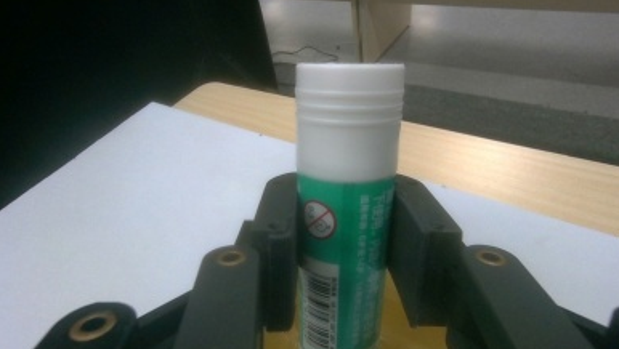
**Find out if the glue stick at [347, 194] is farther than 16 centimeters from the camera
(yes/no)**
No

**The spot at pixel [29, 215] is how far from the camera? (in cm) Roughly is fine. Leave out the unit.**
35

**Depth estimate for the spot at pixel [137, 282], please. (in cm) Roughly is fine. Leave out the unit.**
27

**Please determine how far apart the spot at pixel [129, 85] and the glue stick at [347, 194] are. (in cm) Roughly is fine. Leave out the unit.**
102

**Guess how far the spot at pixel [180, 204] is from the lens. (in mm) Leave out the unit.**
329

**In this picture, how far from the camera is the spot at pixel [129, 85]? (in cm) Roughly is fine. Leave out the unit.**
94

